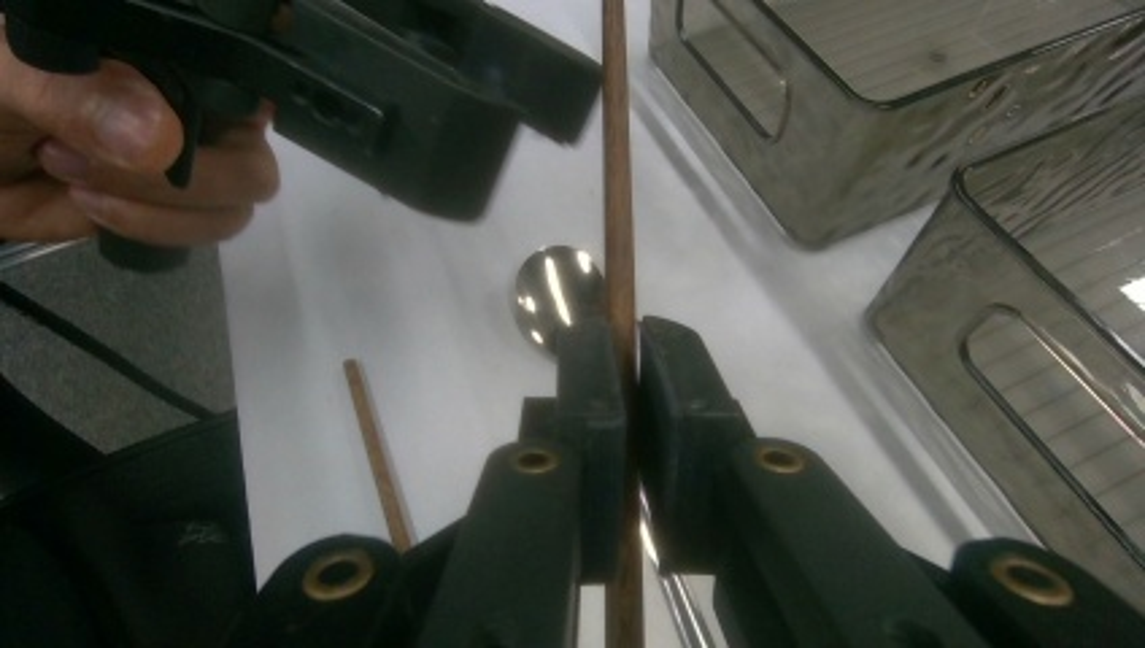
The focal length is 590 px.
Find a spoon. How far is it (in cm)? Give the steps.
Pixel: (557, 298)
Edges: (518, 323), (593, 262)
Span in the image = √((593 - 518)² + (323 - 262)²) = 97 px
Real span ≈ 3.9 cm
Distance = focal length · real span / span in the image = 590 · 3.9 / 97 = 23.7 cm
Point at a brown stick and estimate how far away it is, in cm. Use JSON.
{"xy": [355, 373], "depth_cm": 22.8}
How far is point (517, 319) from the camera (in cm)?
23.7
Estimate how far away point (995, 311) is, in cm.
16.6
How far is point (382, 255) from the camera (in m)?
0.26
